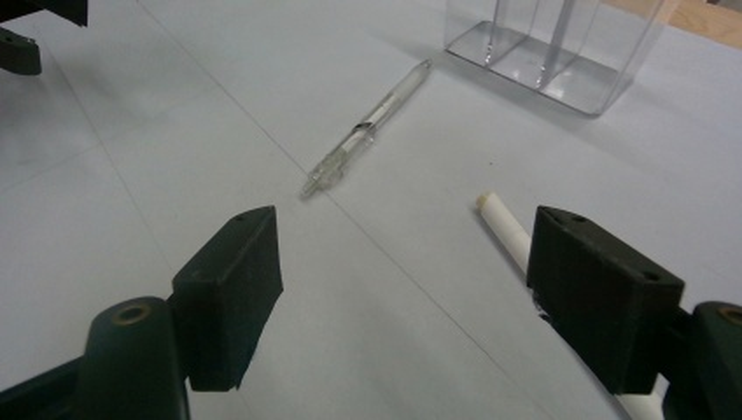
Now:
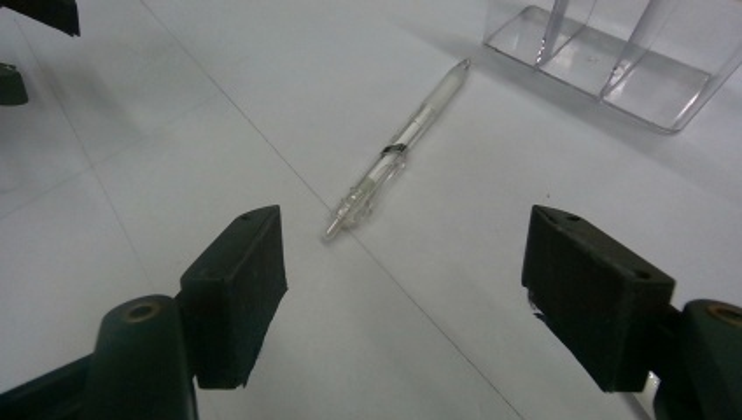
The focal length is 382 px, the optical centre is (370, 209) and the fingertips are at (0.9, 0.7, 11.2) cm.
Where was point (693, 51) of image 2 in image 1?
[611, 55]
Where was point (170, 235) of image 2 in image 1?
[171, 197]
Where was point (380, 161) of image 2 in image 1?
[352, 135]
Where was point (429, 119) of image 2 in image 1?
[394, 105]
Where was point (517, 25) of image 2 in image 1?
[473, 35]
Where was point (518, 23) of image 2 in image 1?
[474, 34]
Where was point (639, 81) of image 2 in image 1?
[569, 78]
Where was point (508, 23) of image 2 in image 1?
[465, 34]
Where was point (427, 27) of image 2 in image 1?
[396, 35]
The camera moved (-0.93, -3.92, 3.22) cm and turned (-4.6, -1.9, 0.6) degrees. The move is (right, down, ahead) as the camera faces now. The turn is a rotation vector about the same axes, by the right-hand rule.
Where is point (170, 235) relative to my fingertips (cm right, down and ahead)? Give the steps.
Same point in image 1: (171, 197)
Lens distortion: small
Without the rotation = (171, 197) rotated by (4.6, 1.9, -0.6) degrees = (186, 169)
Parallax in y = 169 − 235 = -66 px
Pixels from centre = 169 − 209 = -40 px
Depth = (focal length × move down − pixels from centre × move ahead) ÷ parallax = (382 × (-3.92) − (-40) × 3.22) ÷ (-66) = (-1497.44 − (-128.8)) ÷ (-66) = -1368.64 ÷ (-66) = 20.7 cm
Right of the camera = (x − centre x) × depth ÷ focal length = (170 − 370) × 20.7 ÷ 382 = -10.8 cm
Down from the camera = (y − centre y) × depth ÷ focal length = (235 − 209) × 20.7 ÷ 382 = 1.4 cm
Offset = (right, down, depth) − fingertips = (-10.8, 1.4, 20.7) − (0.9, 0.7, 11.2) = (-11.7, 0.7, 9.5) cm
Would closing now pinch that exact spot? no
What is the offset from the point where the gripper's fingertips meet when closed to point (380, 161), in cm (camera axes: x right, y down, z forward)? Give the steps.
Same point in image 1: (352, 135)
Lens distortion: small
Without the rotation = (352, 135) rotated by (4.6, 1.9, -0.6) degrees = (364, 103)
Parallax in y = 103 − 161 = -58 px
Pixels from centre = 103 − 209 = -106 px
Depth = (focal length × move down − pixels from centre × move ahead) ÷ parallax = (382 × (-3.92) − (-106) × 3.22) ÷ (-58) = (-1497.44 − (-341.32)) ÷ (-58) = -1156.12 ÷ (-58) = 19.9 cm
Right of the camera = (x − centre x) × depth ÷ focal length = (380 − 370) × 19.9 ÷ 382 = 0.5 cm
Down from the camera = (y − centre y) × depth ÷ focal length = (161 − 209) × 19.9 ÷ 382 = -2.5 cm
Offset = (right, down, depth) − fingertips = (0.5, -2.5, 19.9) − (0.9, 0.7, 11.2) = (-0.4, -3.2, 8.7) cm
Would closing now pinch that exact spot? no
